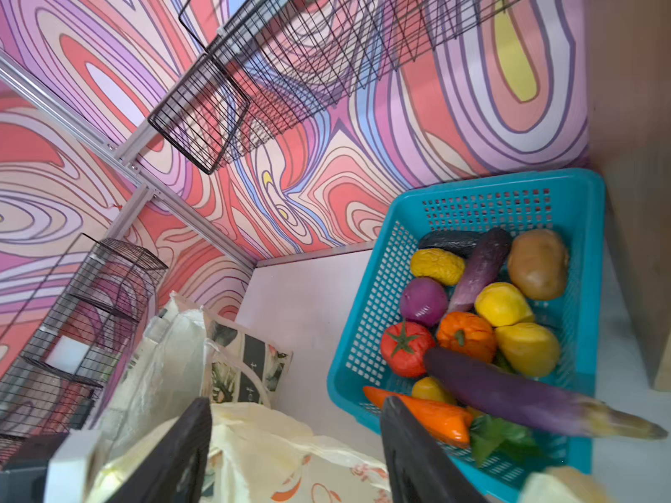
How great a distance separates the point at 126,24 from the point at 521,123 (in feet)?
2.003

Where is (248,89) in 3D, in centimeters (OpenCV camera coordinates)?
(-15.0, -25.7, 46.0)

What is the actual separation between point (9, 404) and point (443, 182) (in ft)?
2.809

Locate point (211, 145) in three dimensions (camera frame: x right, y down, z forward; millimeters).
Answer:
(-262, -208, 560)

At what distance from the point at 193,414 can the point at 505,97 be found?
1.565ft

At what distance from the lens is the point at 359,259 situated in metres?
0.654

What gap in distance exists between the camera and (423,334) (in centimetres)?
42.5

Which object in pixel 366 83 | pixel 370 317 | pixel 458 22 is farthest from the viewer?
pixel 370 317

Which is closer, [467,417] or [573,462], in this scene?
[573,462]

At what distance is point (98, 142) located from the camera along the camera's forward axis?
58.5cm

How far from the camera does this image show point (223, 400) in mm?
427

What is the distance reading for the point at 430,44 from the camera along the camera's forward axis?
370mm

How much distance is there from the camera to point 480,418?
1.065 ft

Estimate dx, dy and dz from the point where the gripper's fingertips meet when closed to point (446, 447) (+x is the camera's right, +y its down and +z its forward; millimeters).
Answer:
(130, 145, 227)

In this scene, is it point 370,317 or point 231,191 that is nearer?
point 370,317

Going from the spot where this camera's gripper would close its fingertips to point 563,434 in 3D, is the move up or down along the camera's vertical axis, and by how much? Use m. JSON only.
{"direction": "down", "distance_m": 0.088}

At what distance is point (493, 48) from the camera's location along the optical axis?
0.364m

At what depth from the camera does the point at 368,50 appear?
387mm

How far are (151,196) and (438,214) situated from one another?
26.48 inches

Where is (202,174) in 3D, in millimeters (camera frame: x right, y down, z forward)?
(-327, -176, 645)

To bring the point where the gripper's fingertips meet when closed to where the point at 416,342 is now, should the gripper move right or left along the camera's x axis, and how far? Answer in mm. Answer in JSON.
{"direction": "right", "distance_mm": 124}

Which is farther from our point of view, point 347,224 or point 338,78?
point 347,224

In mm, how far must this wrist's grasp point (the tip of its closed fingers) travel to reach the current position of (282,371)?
540

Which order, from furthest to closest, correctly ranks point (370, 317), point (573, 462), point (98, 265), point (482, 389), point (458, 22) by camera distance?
point (98, 265), point (370, 317), point (458, 22), point (482, 389), point (573, 462)

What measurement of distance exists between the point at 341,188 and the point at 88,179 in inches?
23.05

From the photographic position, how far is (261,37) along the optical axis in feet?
1.279

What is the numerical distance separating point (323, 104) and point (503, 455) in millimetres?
485
